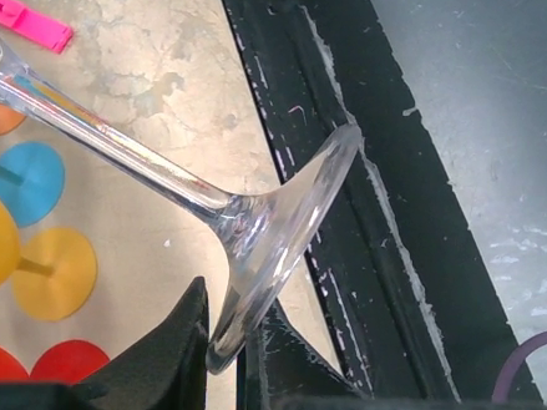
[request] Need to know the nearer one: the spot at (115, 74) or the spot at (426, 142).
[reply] spot at (426, 142)
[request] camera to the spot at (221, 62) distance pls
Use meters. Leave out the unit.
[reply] 0.446
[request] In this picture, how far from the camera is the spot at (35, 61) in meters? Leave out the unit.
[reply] 0.480
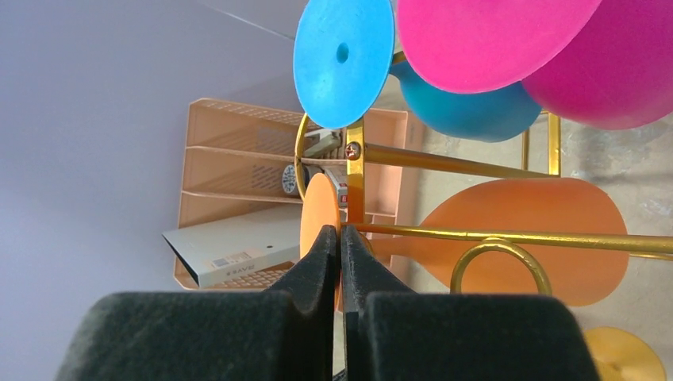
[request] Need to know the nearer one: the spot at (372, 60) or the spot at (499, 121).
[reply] spot at (372, 60)
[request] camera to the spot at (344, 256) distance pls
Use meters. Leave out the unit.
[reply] 0.107
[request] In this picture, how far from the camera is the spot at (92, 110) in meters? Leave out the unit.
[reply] 0.572
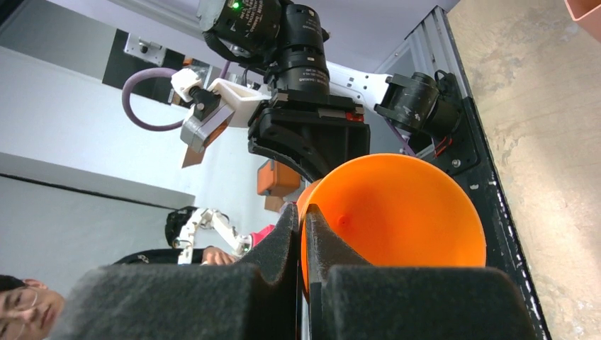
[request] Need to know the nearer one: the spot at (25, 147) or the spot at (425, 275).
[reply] spot at (425, 275)
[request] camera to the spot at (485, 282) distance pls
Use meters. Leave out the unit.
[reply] 0.033
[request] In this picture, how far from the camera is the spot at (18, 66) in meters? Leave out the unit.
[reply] 2.327
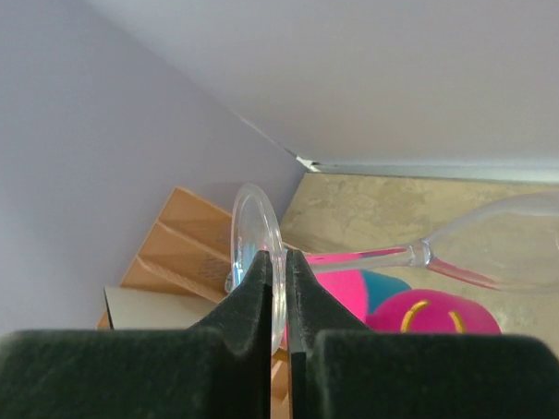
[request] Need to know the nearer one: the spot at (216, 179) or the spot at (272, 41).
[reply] spot at (272, 41)
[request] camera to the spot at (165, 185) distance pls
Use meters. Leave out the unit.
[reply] 0.860
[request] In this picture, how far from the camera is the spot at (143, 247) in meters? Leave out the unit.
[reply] 0.801
